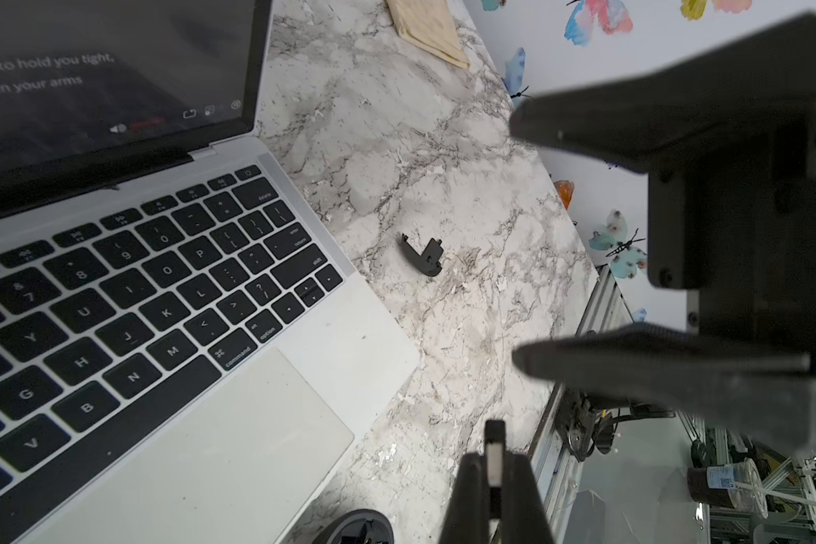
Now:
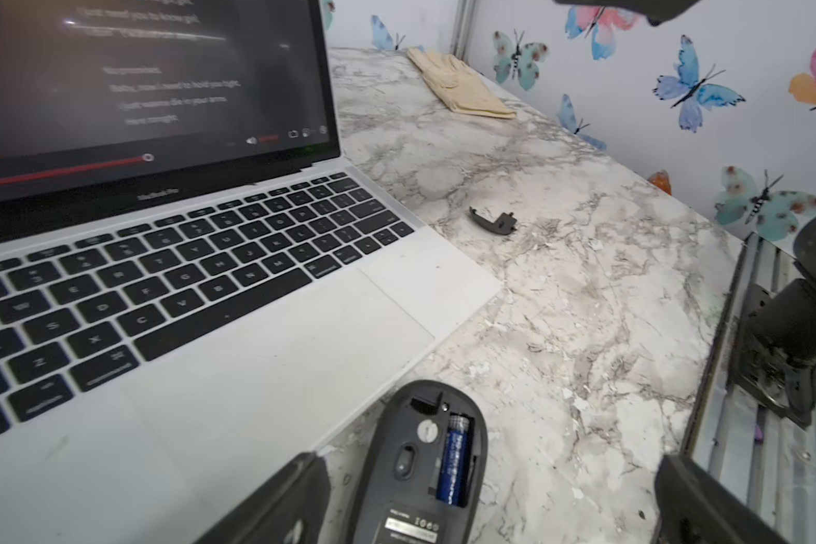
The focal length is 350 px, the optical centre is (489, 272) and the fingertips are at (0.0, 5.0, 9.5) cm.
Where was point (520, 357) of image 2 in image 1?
[421, 433]
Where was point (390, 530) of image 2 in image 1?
out of view
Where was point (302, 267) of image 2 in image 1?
[207, 354]
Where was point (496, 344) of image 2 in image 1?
[404, 421]
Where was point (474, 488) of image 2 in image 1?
out of view
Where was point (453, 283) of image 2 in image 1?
[377, 360]
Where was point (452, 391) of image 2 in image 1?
[374, 523]
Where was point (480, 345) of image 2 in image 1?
[391, 425]
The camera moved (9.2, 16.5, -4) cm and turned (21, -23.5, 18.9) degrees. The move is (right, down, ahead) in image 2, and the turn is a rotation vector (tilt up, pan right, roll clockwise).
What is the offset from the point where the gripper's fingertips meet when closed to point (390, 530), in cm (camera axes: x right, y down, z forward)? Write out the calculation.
Match in image 1: out of view, so can't triangulate
Depth by eye: about 14.8 cm
Right of the camera: about -4.2 cm
Down from the camera: about 10.2 cm
From the fingertips = (right, down, depth) - fingertips = (-4.2, 10.2, 14.8) - (0.0, 5.0, 9.5) = (-4.2, 5.2, 5.3) cm
Would the fingertips close on that exact spot? no
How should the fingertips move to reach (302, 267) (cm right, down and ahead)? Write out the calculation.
Match in image 1: (207, 354)
Lens distortion: small
Corrected for the turn = (207, 354) rotated by (-21, 23.5, -18.9) degrees = (420, 543)
Shift in y = 543 - 267 = 276 px
Pixels from centre = 543 - 272 = 271 px
Depth = (focal length * move down - pixels from centre * move ahead) / shift = (350 * 16.5 - 271 * (-4)) / 276 = (5775 - (-1084)) / 276 = 6859 / 276 = 24.9 cm
Right of the camera = (x - centre x) * depth / focal length = (302 - 489) * 24.9 / 350 = -13.3 cm
Down from the camera = (y - centre y) * depth / focal length = (267 - 272) * 24.9 / 350 = -0.4 cm
From the fingertips = (right, down, depth) - fingertips = (-13.3, -0.4, 24.9) - (0.0, 5.0, 9.5) = (-13.3, -5.4, 15.4) cm
Would the fingertips close on that exact spot? no
